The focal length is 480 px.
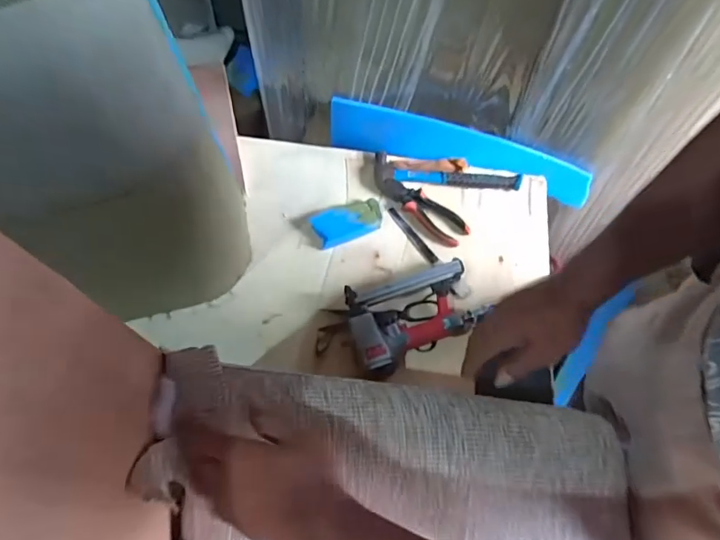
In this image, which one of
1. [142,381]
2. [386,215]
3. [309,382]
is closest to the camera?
[142,381]

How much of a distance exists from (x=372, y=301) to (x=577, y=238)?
526mm

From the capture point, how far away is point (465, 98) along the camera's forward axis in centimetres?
86.9

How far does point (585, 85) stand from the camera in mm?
776

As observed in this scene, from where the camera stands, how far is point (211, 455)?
40.4cm

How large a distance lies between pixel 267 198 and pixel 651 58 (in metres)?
0.65

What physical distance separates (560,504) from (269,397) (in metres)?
0.33

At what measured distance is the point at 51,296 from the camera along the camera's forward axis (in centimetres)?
32.0

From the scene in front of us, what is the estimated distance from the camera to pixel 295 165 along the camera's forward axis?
910 mm

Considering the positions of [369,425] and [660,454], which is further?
[660,454]

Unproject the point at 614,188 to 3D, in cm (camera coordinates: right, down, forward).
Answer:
(48.6, -15.6, 91.4)

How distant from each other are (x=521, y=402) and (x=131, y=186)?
504 millimetres

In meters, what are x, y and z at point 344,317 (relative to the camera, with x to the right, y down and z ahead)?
(-0.024, 0.075, 0.762)

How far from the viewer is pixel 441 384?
2.337 ft

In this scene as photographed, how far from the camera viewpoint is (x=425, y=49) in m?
0.81

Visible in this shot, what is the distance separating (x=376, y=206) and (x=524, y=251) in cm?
27.1

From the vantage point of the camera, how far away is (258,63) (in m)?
1.02

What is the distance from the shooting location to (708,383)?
40.9cm

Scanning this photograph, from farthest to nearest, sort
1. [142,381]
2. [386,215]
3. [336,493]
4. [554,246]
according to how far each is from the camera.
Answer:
[554,246]
[386,215]
[142,381]
[336,493]

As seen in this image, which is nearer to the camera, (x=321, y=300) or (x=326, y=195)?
(x=321, y=300)

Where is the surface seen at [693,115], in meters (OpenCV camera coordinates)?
(0.538, -0.250, 0.771)

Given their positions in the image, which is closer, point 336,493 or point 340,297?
point 336,493

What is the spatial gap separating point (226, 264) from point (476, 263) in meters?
0.42
